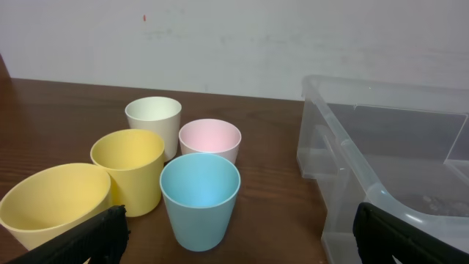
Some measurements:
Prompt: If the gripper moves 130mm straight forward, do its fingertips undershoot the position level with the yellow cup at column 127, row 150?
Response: Yep

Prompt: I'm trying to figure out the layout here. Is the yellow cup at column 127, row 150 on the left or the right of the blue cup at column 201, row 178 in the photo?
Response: Left

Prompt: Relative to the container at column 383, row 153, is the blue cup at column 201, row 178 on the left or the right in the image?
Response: Left

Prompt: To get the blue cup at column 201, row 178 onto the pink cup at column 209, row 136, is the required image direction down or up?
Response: Up

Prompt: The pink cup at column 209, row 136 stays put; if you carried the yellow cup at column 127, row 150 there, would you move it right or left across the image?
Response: Right

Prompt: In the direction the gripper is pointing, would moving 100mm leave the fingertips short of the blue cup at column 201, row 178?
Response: Yep

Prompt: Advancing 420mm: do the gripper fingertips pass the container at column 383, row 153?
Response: Yep

